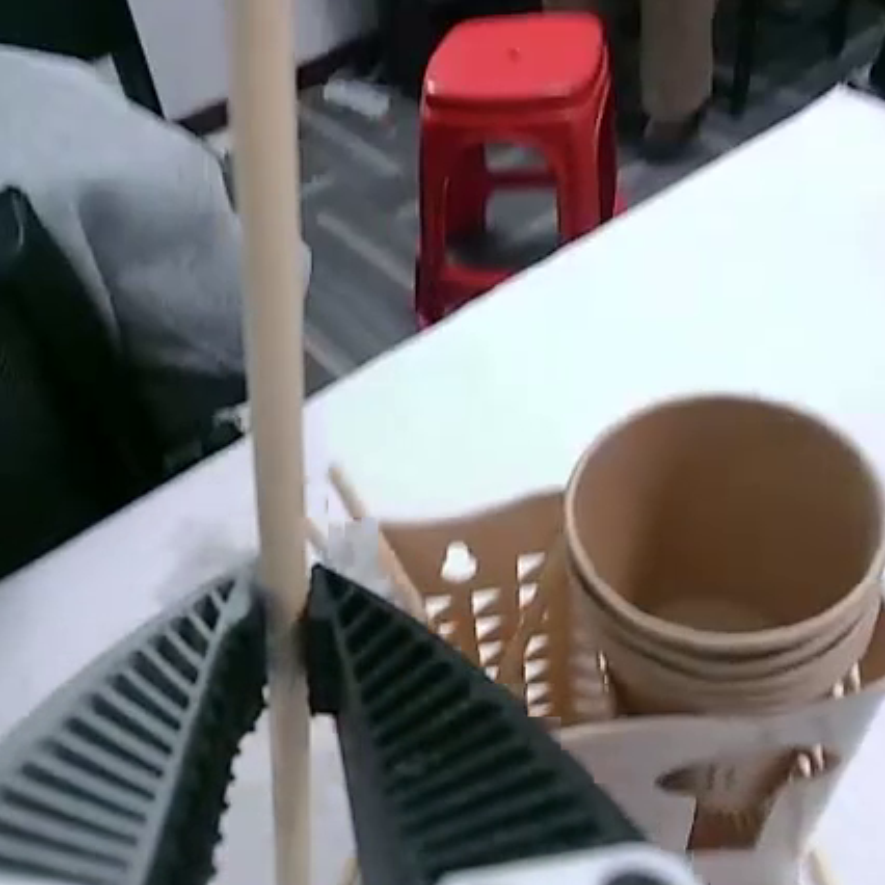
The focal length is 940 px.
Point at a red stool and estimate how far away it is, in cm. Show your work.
Pixel: (516, 79)
Endpoints: (420, 170), (615, 170)
Apparent size = 615 - 420 = 195 px
Real size ≈ 29.5 cm
Depth = focal length × real size / apparent size = 940 × 29.5 / 195 = 142.2 cm
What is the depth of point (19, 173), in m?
0.49
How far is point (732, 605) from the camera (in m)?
0.28
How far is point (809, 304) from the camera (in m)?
0.53
